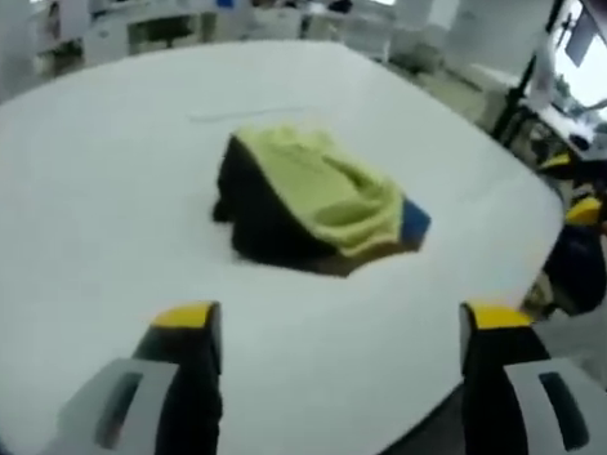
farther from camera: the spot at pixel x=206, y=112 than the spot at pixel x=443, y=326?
yes

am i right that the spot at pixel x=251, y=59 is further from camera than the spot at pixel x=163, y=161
yes

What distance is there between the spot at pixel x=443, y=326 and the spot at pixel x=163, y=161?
462mm

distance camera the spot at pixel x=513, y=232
390mm

